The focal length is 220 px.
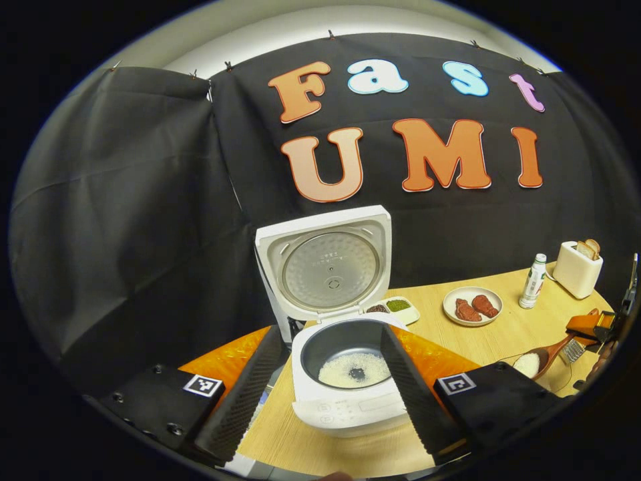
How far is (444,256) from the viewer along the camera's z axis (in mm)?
725

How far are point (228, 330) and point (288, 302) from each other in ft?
1.67

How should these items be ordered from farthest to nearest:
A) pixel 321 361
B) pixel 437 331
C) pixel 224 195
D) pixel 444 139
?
pixel 224 195 > pixel 444 139 > pixel 437 331 > pixel 321 361

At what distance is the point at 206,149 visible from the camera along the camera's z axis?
2.522ft

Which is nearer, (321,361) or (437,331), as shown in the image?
(321,361)

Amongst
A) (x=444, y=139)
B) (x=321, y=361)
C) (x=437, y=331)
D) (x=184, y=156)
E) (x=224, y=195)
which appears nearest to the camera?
(x=321, y=361)

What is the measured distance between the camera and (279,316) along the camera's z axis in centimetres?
112.5

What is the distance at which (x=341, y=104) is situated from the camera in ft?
2.13

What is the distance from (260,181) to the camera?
90.2cm

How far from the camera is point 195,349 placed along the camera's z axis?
0.55m

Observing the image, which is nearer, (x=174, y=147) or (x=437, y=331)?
(x=437, y=331)

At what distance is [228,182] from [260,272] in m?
0.52

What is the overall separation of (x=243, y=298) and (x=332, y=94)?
1.04 metres

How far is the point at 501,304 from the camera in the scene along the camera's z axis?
0.45 meters

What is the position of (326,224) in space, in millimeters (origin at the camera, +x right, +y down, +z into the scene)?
(9, -31, 350)

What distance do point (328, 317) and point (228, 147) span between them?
940 millimetres

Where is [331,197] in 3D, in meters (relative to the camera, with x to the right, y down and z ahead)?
(0.042, -0.190, 0.810)

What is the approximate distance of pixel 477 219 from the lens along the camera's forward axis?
0.63m

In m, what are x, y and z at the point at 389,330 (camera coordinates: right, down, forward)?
(0.047, 0.070, 0.128)

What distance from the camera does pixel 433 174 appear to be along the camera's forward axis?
2.084 ft

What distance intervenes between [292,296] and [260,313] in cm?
66.5

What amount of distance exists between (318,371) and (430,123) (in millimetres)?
894

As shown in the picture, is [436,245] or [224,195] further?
[224,195]
